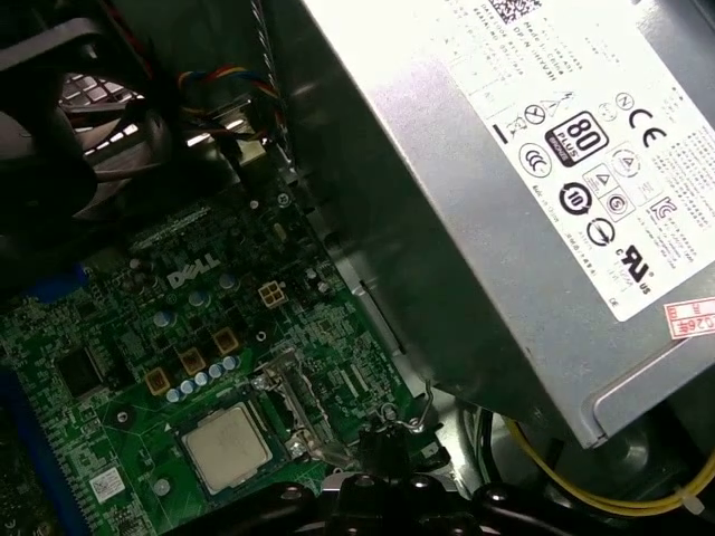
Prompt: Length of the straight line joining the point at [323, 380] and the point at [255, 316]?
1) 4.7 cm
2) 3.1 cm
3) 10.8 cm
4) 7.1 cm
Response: 1) 4.7 cm

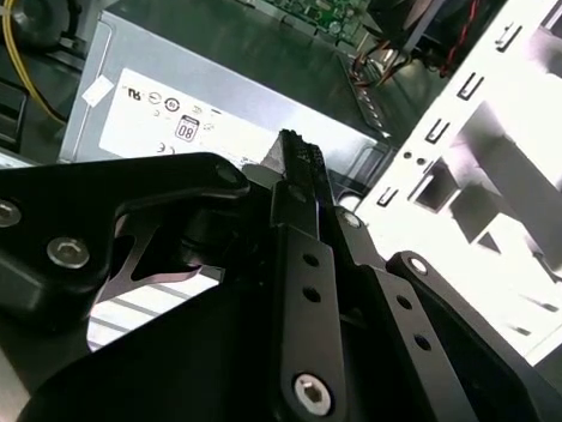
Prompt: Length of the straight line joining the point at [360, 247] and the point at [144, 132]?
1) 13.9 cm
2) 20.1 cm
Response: 1) 13.9 cm

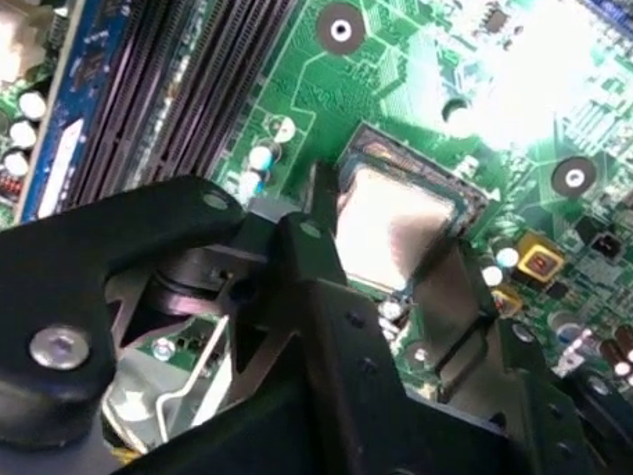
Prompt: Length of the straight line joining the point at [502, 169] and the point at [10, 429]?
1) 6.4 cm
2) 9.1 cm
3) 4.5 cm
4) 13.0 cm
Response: 4) 13.0 cm

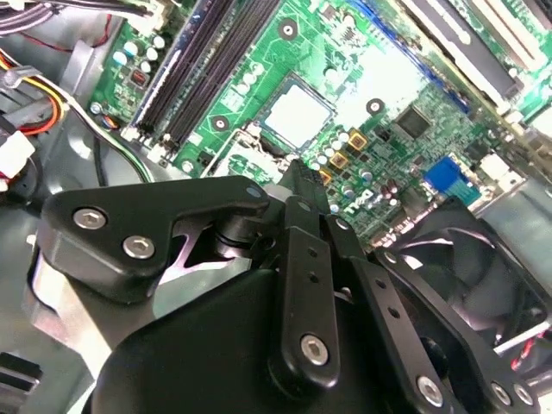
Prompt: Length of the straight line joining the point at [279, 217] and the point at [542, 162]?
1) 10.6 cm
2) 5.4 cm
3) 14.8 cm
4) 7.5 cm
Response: 3) 14.8 cm

